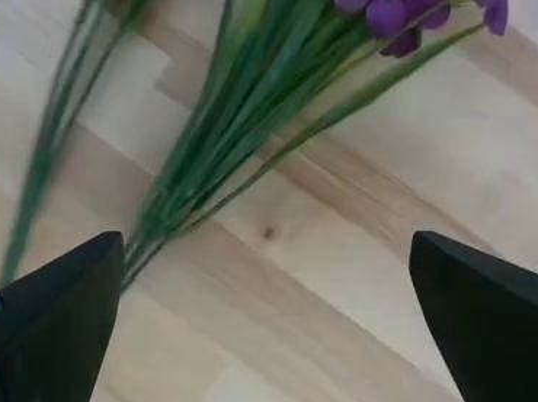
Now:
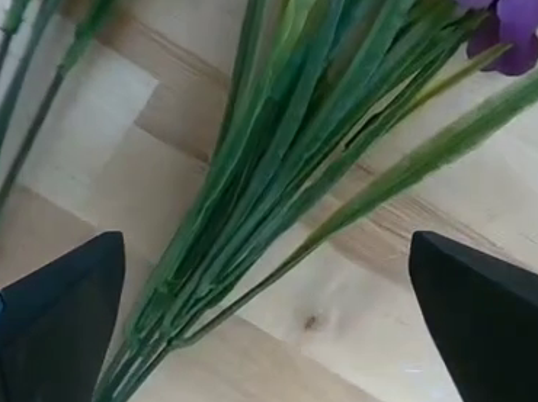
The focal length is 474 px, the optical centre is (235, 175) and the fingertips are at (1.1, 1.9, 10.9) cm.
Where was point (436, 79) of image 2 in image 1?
[350, 56]
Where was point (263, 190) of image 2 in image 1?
[229, 126]
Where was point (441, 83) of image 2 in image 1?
[353, 61]
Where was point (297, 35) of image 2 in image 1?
[254, 27]
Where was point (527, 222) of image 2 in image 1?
[428, 169]
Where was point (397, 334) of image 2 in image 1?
[331, 247]
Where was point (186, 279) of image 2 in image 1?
[178, 184]
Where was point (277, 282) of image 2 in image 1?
[241, 195]
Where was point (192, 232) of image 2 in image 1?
[182, 151]
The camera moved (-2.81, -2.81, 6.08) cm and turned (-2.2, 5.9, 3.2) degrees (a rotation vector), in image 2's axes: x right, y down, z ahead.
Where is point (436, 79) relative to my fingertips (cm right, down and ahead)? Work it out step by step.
In image 1: (350, 56)
Lens distortion: small
With the camera's turn undone = (350, 56) rotated by (2.2, -5.9, -3.2) degrees = (293, 34)
Disparity in x = 293 − 436 = -143 px
Pixels from centre = 293 − 235 = 58 px
Depth = (focal length × move right − pixels from centre × move ahead) / disparity = (474 × (-2.81) − 58 × 6.08) / (-143) = (-1331.94 − 352.64) / (-143) = -1684.58 / (-143) = 11.8 cm
Right of the camera = (x − centre x) × depth / focal length = (436 − 235) × 11.8 / 474 = 5.0 cm
Down from the camera = (y − centre y) × depth / focal length = (79 − 175) × 11.8 / 474 = -2.4 cm
From the fingertips = (right, down, depth) − fingertips = (5.0, -2.4, 11.8) − (1.1, 1.9, 10.9) = (3.9, -4.3, 0.9) cm
Would closing now pinch that exact spot? no
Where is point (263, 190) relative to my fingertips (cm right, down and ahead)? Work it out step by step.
In image 1: (229, 126)
Lens distortion: small
With the camera's turn undone = (229, 126) rotated by (2.2, -5.9, -3.2) degrees = (177, 109)
Disparity in x = 177 − 263 = -86 px
Pixels from centre = 177 − 235 = -58 px
Depth = (focal length × move right − pixels from centre × move ahead) / disparity = (474 × (-2.81) − (-58) × 6.08) / (-86) = (-1331.94 − (-352.64)) / (-86) = -979.3 / (-86) = 11.4 cm
Right of the camera = (x − centre x) × depth / focal length = (263 − 235) × 11.4 / 474 = 0.7 cm
Down from the camera = (y − centre y) × depth / focal length = (190 − 175) × 11.4 / 474 = 0.4 cm
From the fingertips = (right, down, depth) − fingertips = (0.7, 0.4, 11.4) − (1.1, 1.9, 10.9) = (-0.4, -1.5, 0.5) cm
Would closing now pinch that exact spot? maybe
